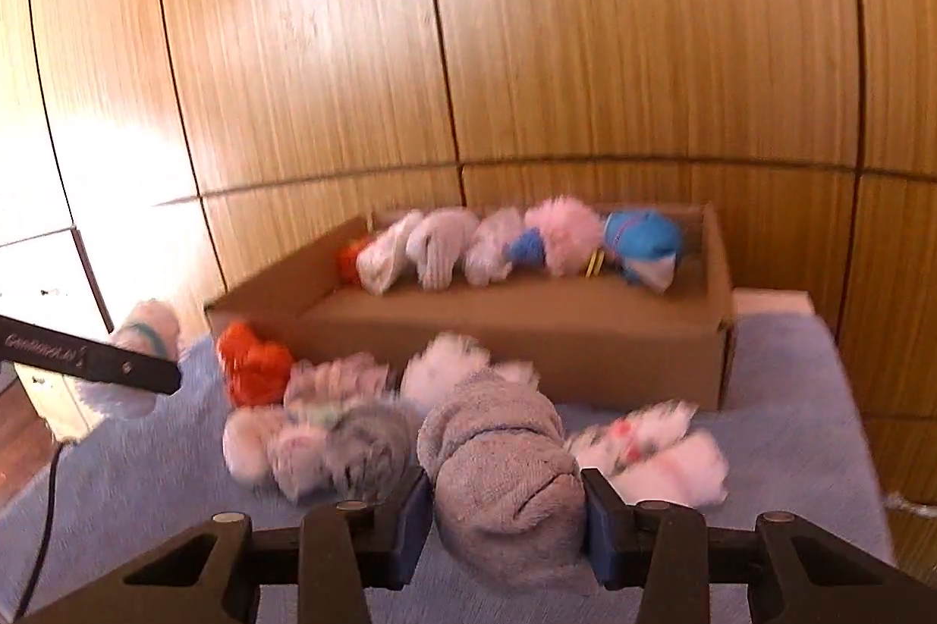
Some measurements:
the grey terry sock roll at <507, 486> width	3.2 centimeters
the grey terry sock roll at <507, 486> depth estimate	11.3 centimeters
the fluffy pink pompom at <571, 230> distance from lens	40.0 centimeters
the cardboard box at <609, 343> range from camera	24.7 centimeters
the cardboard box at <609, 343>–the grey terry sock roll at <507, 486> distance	14.6 centimeters
